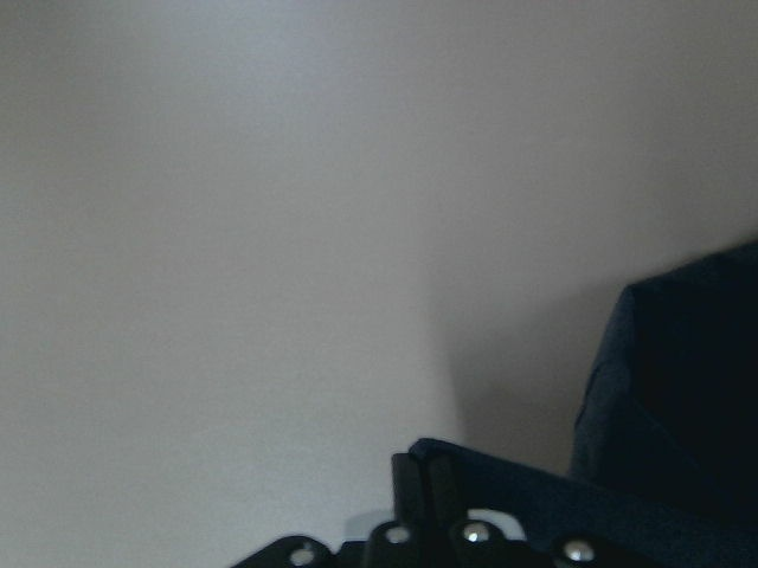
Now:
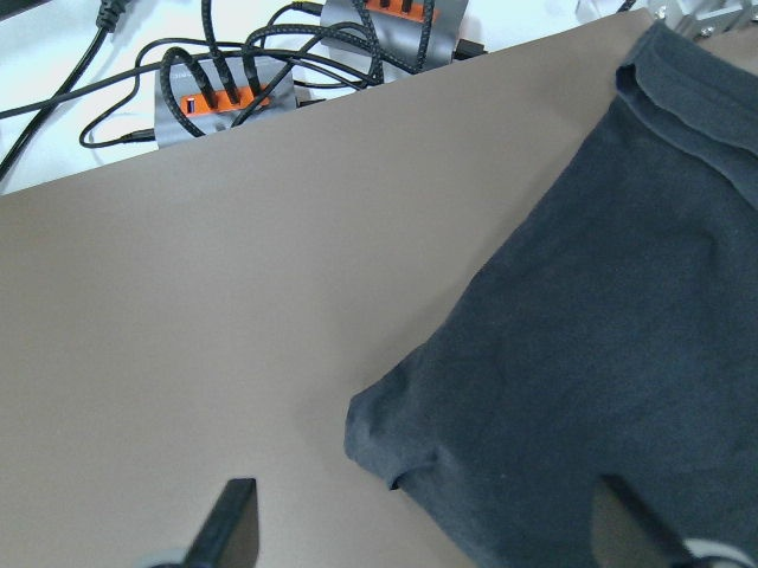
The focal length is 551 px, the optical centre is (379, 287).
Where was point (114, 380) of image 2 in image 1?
[125, 98]
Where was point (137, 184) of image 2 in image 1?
out of view
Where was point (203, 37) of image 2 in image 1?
out of view
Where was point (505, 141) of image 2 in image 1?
out of view
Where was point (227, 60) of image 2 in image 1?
out of view
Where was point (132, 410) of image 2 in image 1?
[134, 125]
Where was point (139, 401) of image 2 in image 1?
[141, 119]
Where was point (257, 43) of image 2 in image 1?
out of view
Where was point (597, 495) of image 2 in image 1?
on the gripper
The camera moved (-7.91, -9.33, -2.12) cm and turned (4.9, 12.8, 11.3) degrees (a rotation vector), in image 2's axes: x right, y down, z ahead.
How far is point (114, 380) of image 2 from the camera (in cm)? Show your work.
In image 1: (125, 98)
Lens distortion: small
With the camera's turn undone = (125, 98) rotated by (-4.9, -12.8, -11.3) degrees = (-69, 198)
Disparity in x = -69 - 114 = -183 px
Pixels from centre = -69 - 379 = -448 px
Depth = (focal length × move right - pixels from centre × move ahead) / disparity = (551 × (-7.91) - (-448) × (-2.12)) / (-183) = (-4358.41 - 949.76) / (-183) = -5308.17 / (-183) = 29.0 cm
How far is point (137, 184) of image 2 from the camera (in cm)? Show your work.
In image 1: out of view, so can't triangulate
Estimated depth ≈ 32.3 cm
